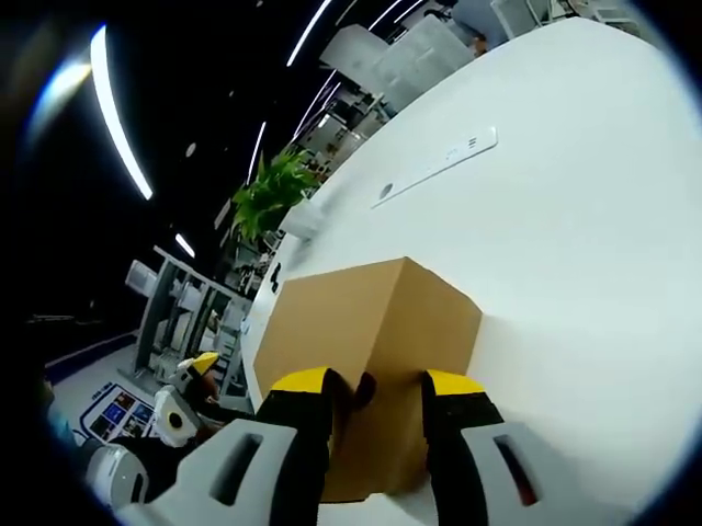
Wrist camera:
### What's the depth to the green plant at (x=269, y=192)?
697 mm.

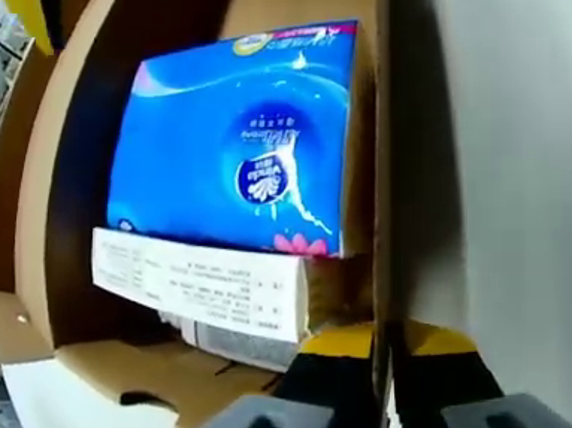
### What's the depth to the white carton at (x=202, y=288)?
108 mm.

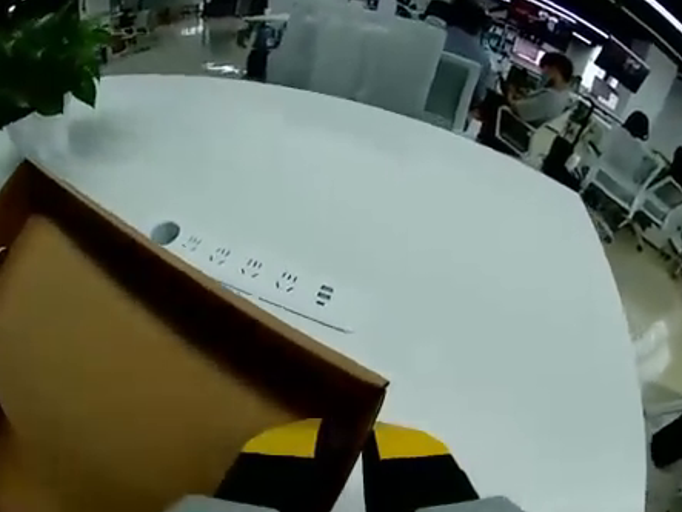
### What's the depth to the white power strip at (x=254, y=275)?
334 mm.

